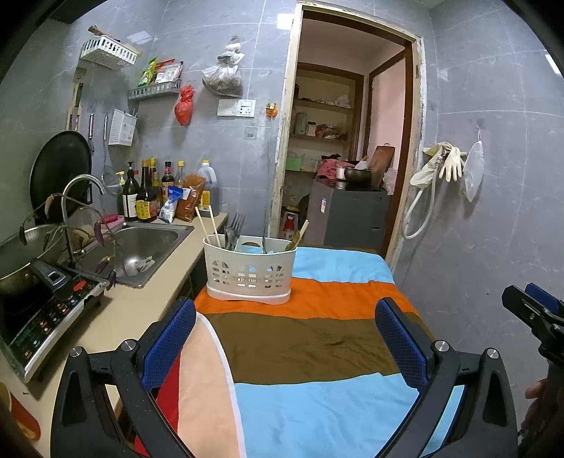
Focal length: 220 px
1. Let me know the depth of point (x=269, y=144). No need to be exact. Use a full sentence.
The range from the camera to point (x=269, y=144) is 92 cm.
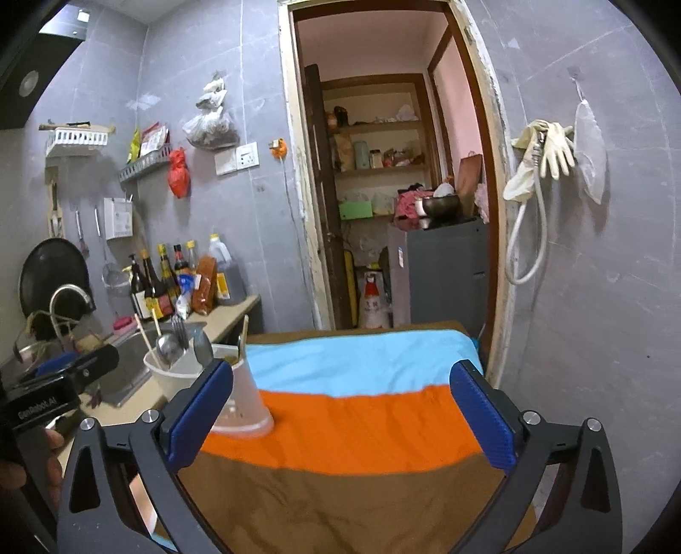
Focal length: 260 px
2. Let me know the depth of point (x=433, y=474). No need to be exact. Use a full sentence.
The range from the camera to point (x=433, y=474) is 23 cm.
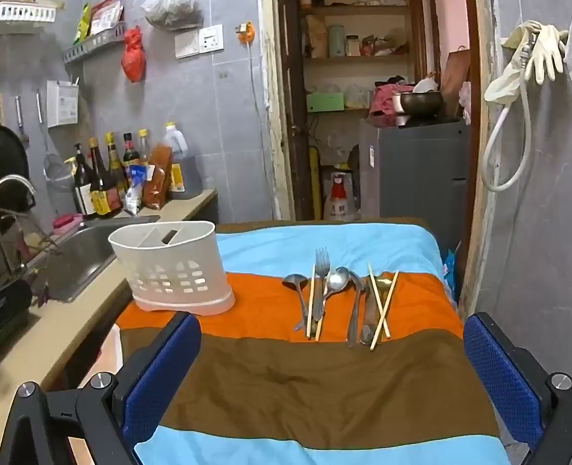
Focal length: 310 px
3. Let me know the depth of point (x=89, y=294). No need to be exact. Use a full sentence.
The range from the camera to point (x=89, y=294) is 53 cm.
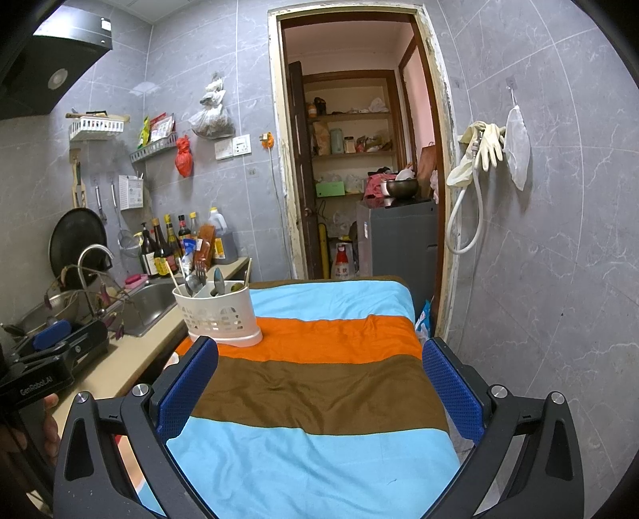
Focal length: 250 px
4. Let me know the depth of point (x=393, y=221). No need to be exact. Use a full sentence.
The range from the camera to point (x=393, y=221) is 133 cm.
